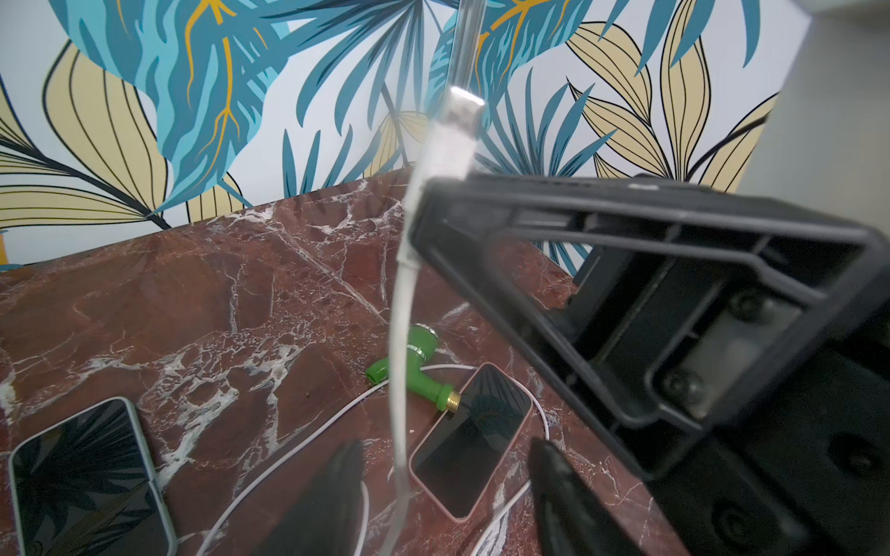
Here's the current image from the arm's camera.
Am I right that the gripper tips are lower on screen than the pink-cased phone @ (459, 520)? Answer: no
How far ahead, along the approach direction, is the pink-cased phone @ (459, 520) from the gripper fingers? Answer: 9.8 cm
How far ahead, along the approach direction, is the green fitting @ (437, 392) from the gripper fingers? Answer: 18.3 cm
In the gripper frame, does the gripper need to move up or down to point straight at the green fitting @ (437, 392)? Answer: down
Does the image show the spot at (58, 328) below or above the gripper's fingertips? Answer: above
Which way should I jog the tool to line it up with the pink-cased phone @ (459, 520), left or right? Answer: right
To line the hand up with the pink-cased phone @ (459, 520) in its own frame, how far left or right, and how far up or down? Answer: right: 1.4 cm, down: 22.8 cm
